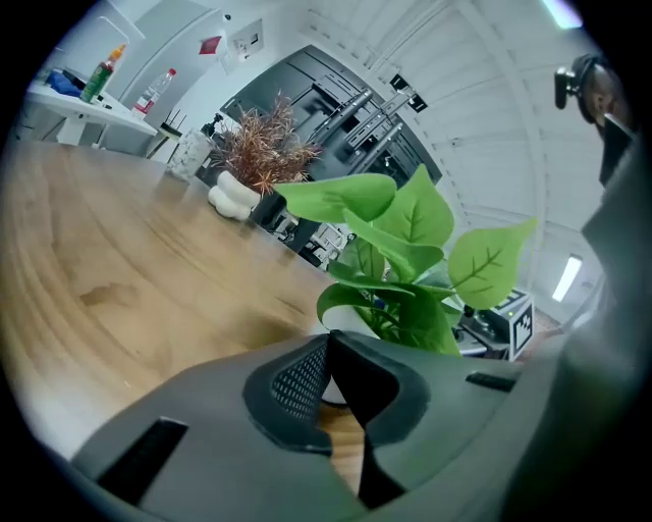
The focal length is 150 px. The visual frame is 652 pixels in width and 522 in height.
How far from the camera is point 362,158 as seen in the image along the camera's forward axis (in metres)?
0.59

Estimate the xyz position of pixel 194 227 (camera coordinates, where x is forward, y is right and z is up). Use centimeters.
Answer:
(18.1, -19.4, 4.6)

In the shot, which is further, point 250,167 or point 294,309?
point 250,167

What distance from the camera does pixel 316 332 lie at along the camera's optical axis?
8.07 inches

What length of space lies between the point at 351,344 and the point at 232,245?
0.788 ft

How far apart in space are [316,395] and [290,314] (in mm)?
129

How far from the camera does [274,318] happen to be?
17.0 centimetres

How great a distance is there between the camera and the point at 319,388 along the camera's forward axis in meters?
0.08

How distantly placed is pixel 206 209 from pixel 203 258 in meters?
0.17

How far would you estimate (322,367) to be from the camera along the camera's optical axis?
8.7cm

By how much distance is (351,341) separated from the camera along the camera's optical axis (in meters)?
0.09

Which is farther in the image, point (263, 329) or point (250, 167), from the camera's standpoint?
point (250, 167)

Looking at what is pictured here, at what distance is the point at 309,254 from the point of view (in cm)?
216.8

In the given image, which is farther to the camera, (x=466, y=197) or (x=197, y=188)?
(x=466, y=197)

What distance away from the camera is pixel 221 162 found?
0.27 metres

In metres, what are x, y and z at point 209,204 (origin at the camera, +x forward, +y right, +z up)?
(0.283, -0.262, 0.122)

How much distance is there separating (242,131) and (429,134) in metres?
2.72
